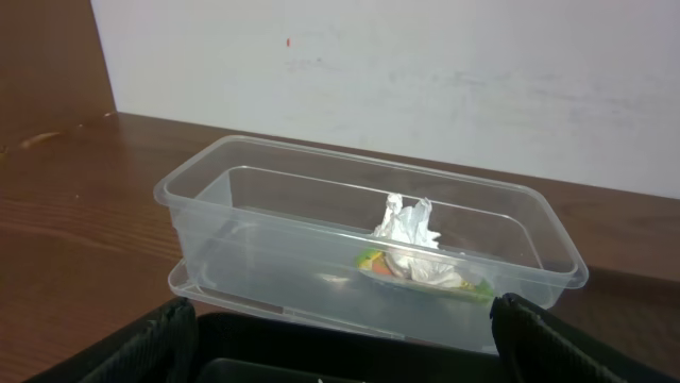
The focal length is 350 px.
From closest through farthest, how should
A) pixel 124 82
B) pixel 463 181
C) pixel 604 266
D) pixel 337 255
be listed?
1. pixel 337 255
2. pixel 463 181
3. pixel 604 266
4. pixel 124 82

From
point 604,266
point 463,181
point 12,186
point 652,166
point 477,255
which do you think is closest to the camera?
point 463,181

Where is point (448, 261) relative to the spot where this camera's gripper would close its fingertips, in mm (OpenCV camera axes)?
(72, 12, 133)

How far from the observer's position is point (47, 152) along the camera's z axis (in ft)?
1.704

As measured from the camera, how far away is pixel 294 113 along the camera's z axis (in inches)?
24.38

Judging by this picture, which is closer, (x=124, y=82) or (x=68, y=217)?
(x=68, y=217)

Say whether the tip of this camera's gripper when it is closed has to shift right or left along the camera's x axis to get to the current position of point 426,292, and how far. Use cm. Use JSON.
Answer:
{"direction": "right", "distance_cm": 6.3}

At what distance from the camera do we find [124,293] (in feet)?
1.005

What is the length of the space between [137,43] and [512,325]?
2.386 feet

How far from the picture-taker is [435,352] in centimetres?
24.1

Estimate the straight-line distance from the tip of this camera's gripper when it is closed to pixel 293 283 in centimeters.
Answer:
19.2

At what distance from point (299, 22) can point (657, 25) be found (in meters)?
0.510

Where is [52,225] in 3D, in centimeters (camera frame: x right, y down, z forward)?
(-32.2, 3.7, 37.9)

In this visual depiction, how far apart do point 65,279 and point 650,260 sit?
0.642 meters

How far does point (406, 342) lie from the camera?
0.241 metres

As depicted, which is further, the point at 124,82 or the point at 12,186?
the point at 124,82

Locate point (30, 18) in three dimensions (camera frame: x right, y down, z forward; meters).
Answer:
(-0.468, -0.260, 0.514)

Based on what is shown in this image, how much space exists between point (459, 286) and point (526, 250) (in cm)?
10.8

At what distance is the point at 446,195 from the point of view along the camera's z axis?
34.6cm

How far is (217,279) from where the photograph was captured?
0.299 meters

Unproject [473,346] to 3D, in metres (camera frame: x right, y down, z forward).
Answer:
(0.105, 0.123, 0.274)

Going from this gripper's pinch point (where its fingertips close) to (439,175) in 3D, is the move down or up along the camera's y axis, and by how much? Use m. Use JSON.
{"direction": "up", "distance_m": 0.050}

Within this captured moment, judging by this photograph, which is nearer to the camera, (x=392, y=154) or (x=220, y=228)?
(x=220, y=228)

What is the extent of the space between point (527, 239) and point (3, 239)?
518 mm

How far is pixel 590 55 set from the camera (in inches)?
19.72

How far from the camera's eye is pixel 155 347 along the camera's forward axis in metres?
0.076

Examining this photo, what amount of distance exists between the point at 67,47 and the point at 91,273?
0.463 meters
